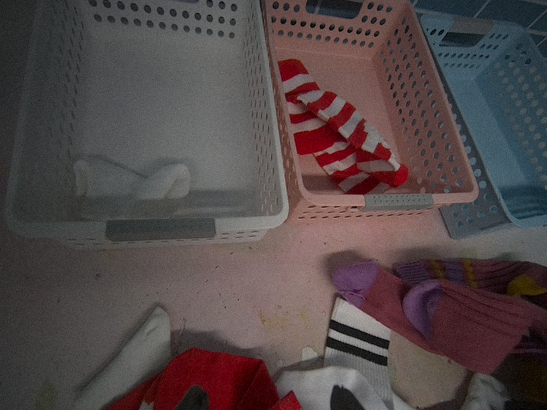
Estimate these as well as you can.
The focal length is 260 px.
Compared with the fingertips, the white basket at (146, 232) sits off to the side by 9.5 cm left.
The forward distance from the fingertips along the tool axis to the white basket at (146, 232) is 12.2 cm.
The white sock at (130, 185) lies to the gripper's left.
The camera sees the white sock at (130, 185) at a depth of 27.8 cm.
